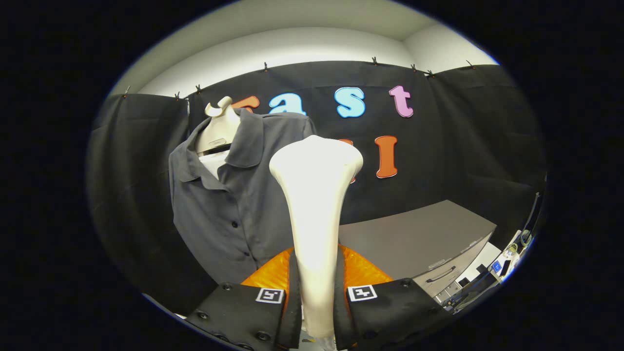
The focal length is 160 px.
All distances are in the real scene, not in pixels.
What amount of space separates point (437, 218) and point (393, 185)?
2.202 feet

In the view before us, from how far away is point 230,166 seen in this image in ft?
0.957

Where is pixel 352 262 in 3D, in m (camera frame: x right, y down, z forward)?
(0.029, 0.077, 0.104)

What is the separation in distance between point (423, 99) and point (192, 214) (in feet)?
5.030

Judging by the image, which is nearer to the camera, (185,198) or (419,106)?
(185,198)

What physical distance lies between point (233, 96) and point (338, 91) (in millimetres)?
733

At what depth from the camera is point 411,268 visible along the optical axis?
0.240 metres

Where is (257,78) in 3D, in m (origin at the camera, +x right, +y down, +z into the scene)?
(-0.421, -0.802, 0.834)

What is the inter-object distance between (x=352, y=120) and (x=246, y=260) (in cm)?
98.8

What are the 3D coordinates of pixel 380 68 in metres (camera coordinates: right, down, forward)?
(0.483, -0.946, 0.828)

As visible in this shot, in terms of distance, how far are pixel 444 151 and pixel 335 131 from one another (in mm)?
937

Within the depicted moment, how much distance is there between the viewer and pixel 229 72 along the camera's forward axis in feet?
2.768

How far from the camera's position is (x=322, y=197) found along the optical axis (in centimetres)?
12.0

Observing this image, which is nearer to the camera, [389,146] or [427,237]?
[427,237]

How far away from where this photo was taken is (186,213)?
0.288 m

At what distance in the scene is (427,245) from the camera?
0.290m

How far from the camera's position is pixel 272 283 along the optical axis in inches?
2.94

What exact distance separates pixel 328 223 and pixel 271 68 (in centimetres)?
122.7

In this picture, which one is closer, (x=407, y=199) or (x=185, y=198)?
(x=185, y=198)

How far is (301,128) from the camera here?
30.8cm

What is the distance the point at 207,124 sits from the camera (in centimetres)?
31.0
